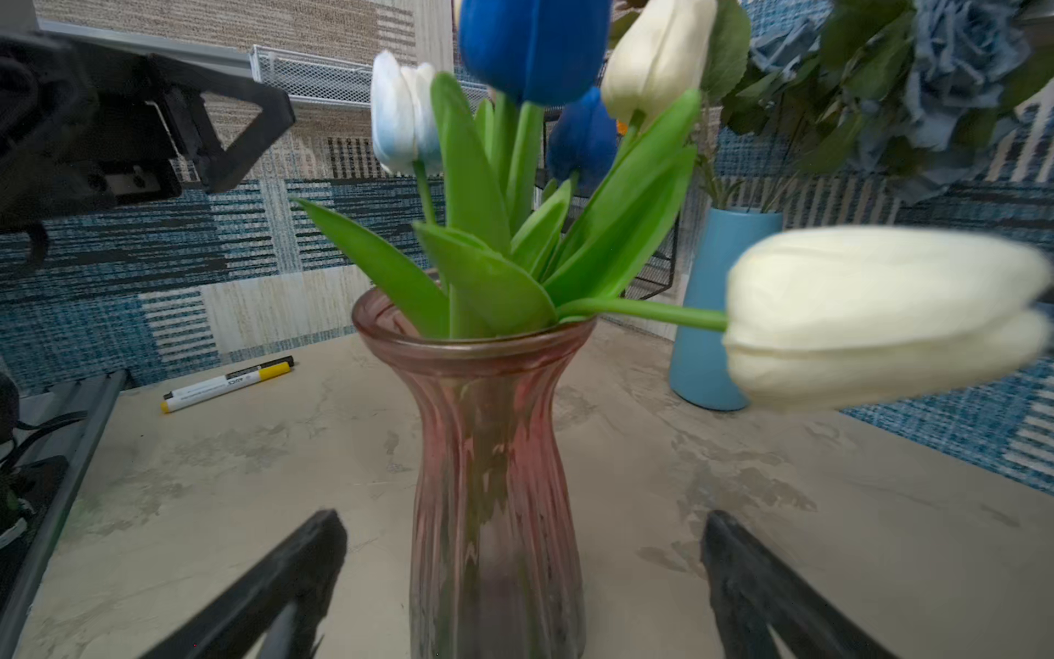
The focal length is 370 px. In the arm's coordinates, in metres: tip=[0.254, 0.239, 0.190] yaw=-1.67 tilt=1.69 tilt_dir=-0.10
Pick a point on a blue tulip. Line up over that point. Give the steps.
Blue tulip: at (532, 44)
Spot straight below the gripper: below the image
Offset right in the image ≈ 0.003 m
Offset up in the image ≈ 0.019 m
Image right, in the arm's axes = (cos(yaw), sin(yaw)) = (cos(-1.67), sin(-1.67)) = (-0.099, -0.995)
Image up, in the arm's axes = (-sin(yaw), cos(yaw)) = (0.995, -0.099)
Move = offset right × image right + offset up × image up = 0.003 × (-0.099, -0.995) + 0.019 × (0.995, -0.099) = (0.019, -0.005) m
Target = tip + move = (0.254, 0.239) + (0.019, -0.005) = (0.273, 0.234) m
Length of the move = √(0.019² + (-0.005)²) = 0.01965 m
Already lined up (within 0.02 m)? 0.01965 < 0.02, so yes
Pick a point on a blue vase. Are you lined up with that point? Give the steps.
Blue vase: at (700, 380)
Spot straight below the gripper: below the image
Offset right in the image ≈ 0.220 m
Offset up in the image ≈ 0.320 m
Image right, in the arm's axes = (cos(yaw), sin(yaw)) = (cos(-1.67), sin(-1.67)) = (-0.099, -0.995)
Image up, in the arm's axes = (-sin(yaw), cos(yaw)) = (0.995, -0.099)
Move = offset right × image right + offset up × image up = 0.220 × (-0.099, -0.995) + 0.320 × (0.995, -0.099) = (0.297, -0.251) m
Target = tip + move = (0.254, 0.239) + (0.297, -0.251) = (0.551, -0.012) m
Length of the move = √(0.297² + (-0.251)²) = 0.389 m
Lined up (within 0.02 m)? 0.389 ≥ 0.02, so no
